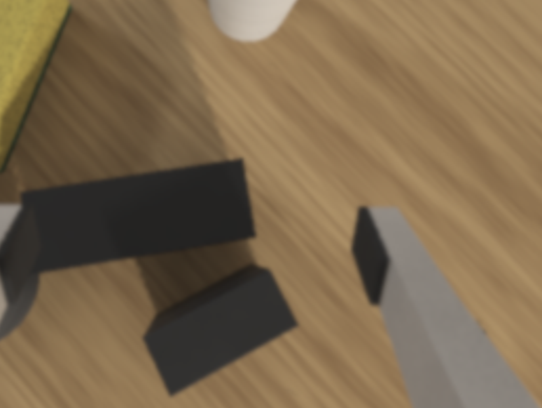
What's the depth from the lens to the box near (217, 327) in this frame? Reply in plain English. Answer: It's roughly 21.6 centimeters from the lens.
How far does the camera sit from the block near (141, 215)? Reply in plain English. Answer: Estimated at 23.8 centimeters.
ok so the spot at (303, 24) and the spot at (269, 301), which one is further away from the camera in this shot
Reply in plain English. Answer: the spot at (303, 24)
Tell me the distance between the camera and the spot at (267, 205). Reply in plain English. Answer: Close to 30.1 centimeters.
